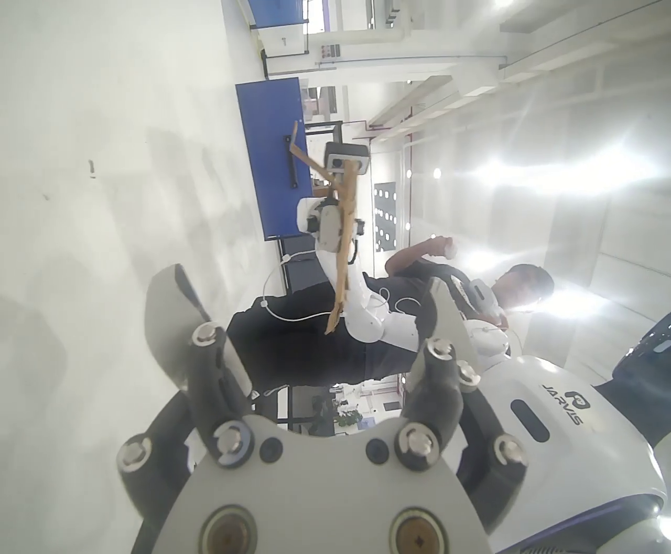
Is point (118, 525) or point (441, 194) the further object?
point (441, 194)

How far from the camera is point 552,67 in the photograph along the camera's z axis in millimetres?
3861

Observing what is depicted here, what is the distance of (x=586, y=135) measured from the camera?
140.91 inches

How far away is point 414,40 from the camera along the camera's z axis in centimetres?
460.6

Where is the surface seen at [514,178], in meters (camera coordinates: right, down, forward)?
(3.618, -1.884, 4.631)

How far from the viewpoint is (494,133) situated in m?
4.917

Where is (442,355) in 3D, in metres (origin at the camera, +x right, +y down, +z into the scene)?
(0.037, 0.025, 0.079)

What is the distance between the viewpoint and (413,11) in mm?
4814

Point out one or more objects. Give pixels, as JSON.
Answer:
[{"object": "person", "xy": [471, 284]}, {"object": "carton", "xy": [344, 224]}]

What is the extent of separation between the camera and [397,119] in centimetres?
681.3

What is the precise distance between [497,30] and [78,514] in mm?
6928

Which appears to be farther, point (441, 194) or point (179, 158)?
point (441, 194)

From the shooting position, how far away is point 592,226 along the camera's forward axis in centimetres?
364.7

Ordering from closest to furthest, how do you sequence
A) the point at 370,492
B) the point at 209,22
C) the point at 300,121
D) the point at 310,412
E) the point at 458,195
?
the point at 370,492
the point at 209,22
the point at 300,121
the point at 310,412
the point at 458,195

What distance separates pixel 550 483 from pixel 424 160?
767.2 centimetres

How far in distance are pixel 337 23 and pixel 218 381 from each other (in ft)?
23.270

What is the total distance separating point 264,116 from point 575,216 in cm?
533.5

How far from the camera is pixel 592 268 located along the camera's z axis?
3.691 m
